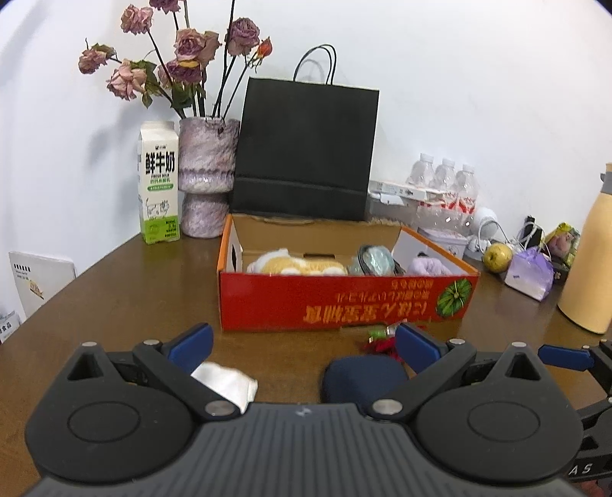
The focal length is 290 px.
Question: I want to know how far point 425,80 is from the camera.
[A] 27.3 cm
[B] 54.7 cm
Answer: B

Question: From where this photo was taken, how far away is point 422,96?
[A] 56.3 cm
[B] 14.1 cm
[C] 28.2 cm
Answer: A

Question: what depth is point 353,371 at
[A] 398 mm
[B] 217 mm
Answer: B

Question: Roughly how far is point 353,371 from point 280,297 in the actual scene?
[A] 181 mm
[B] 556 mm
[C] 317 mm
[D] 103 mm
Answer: D

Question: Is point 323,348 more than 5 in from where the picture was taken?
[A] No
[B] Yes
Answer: B

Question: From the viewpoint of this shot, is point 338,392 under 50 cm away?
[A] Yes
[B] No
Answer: A

